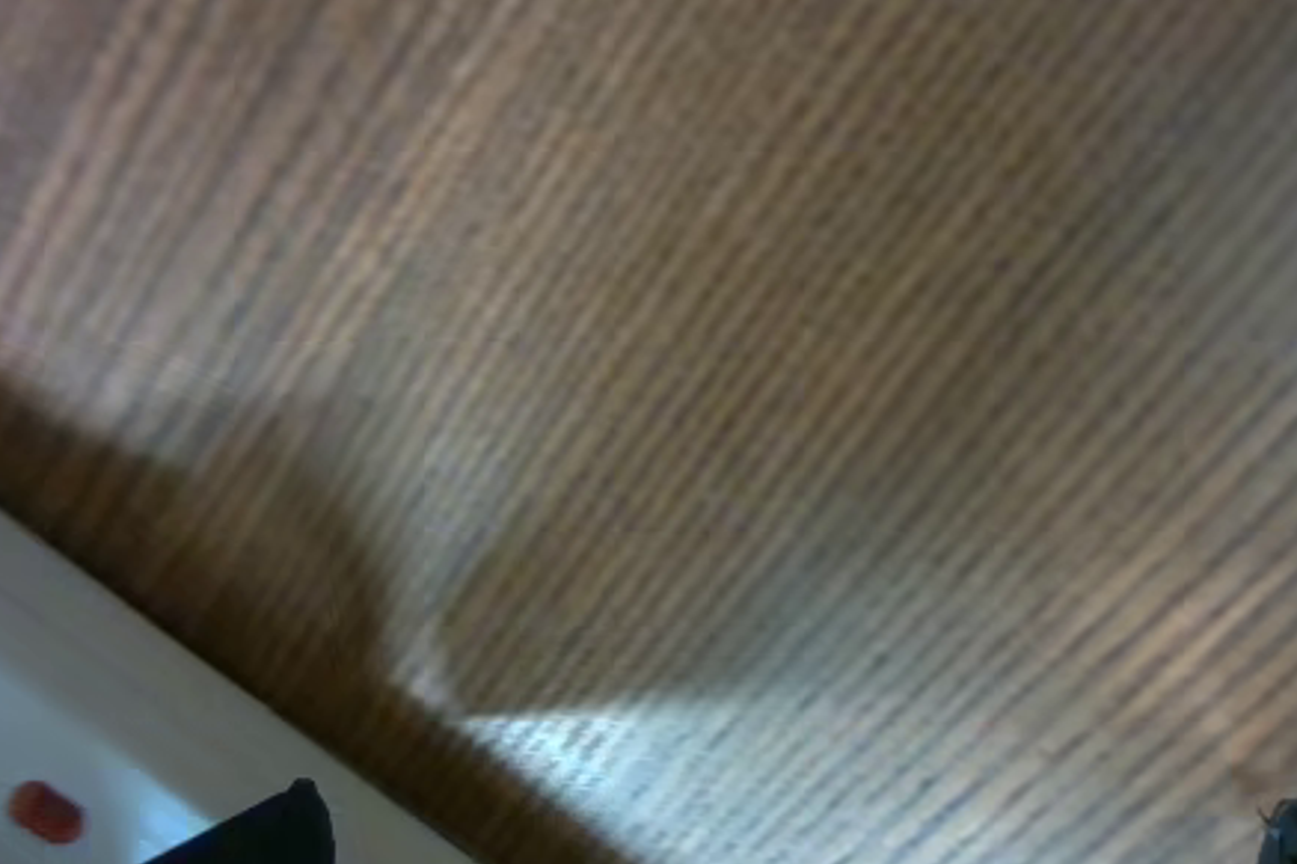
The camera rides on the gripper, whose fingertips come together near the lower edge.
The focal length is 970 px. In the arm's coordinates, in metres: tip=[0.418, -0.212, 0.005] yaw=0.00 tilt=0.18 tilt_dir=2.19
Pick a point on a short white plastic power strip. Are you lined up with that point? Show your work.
Short white plastic power strip: at (22, 687)
Going straight down, the gripper lands at: (809, 757)
Error right in the picture ≈ -0.080 m
Error up in the picture ≈ 0.013 m
Picture right, in the arm's axes = (cos(yaw), sin(yaw)) = (cos(0.00), sin(0.00)) = (1.000, 0.000)
Picture up, in the arm's axes = (-sin(yaw), cos(yaw)) = (0.000, 1.000)
Move = error right × picture right + error up × picture up = -0.080 × (1.000, 0.000) + 0.013 × (0.000, 1.000) = (-0.080, 0.013) m
New position = tip + move = (0.418, -0.212) + (-0.080, 0.013) = (0.338, -0.199) m
Distance to move = √((-0.080)² + 0.013²) = 0.081 m
Lined up (within 0.02 m)? 0.081 ≥ 0.02, so no
